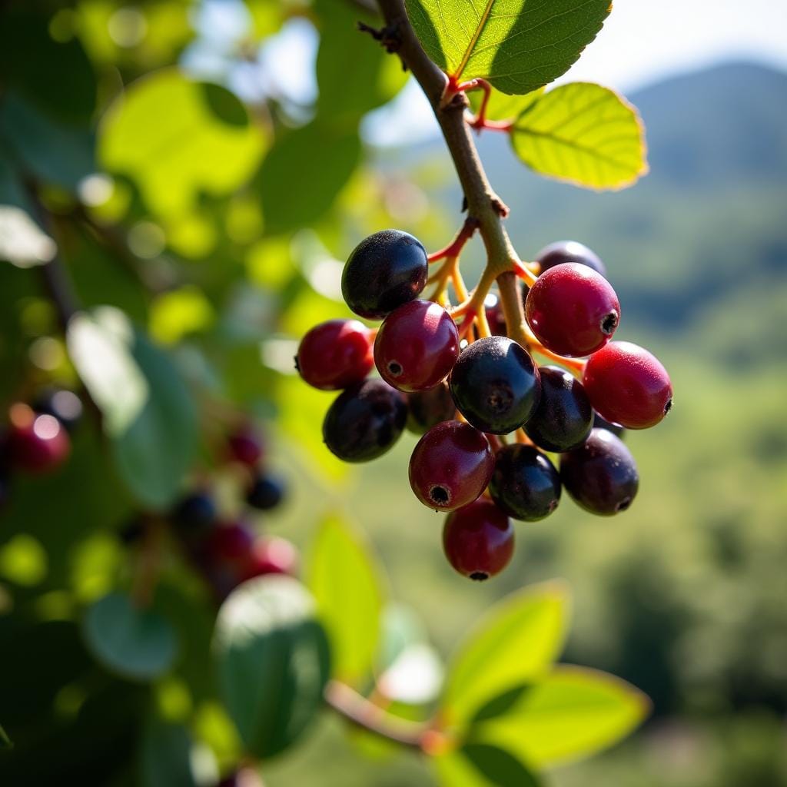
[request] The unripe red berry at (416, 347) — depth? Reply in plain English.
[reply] 129 mm from the camera.
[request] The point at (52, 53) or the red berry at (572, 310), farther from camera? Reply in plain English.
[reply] The point at (52, 53), it's more distant.
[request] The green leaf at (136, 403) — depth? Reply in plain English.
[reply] Looks like 225 mm.
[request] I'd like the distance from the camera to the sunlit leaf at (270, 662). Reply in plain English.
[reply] It's about 228 mm away.
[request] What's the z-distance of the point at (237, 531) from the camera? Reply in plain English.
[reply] The point at (237, 531) sits about 285 mm away.
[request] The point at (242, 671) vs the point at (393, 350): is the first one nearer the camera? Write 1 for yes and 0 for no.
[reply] 0
